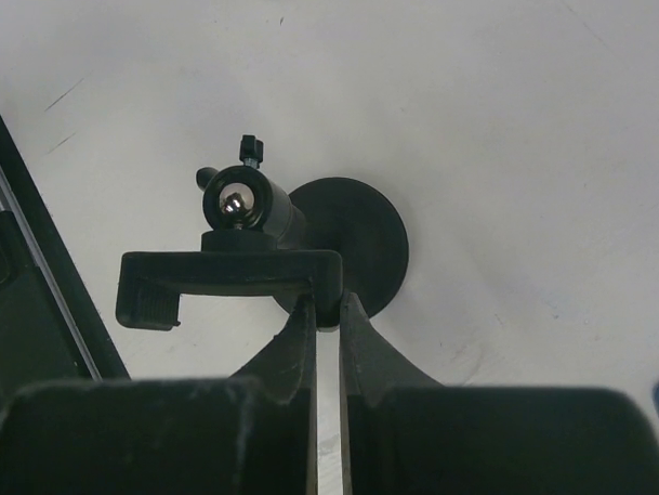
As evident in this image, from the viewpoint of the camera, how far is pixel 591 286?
0.919 ft

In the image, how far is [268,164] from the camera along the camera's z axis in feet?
1.129

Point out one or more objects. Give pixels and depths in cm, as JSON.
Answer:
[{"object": "phone stand", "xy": [347, 239], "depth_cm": 31.2}]

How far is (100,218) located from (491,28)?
359 mm

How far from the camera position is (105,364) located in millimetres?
355

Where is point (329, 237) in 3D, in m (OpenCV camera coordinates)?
(0.000, -0.007, 0.313)

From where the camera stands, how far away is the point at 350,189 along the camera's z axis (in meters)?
0.319

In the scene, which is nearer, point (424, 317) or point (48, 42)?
point (424, 317)

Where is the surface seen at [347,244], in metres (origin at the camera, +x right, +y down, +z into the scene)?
(0.014, -0.002, 0.311)

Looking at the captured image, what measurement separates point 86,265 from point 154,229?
7.3cm

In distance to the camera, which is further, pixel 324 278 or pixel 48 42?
pixel 48 42

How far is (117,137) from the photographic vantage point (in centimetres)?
38.1

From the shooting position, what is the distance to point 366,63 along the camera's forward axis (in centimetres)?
33.7

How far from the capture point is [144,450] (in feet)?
0.102

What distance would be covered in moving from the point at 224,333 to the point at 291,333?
243 mm

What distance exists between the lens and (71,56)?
1.334 ft

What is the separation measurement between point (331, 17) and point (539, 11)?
16.0 cm

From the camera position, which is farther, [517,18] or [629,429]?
[517,18]
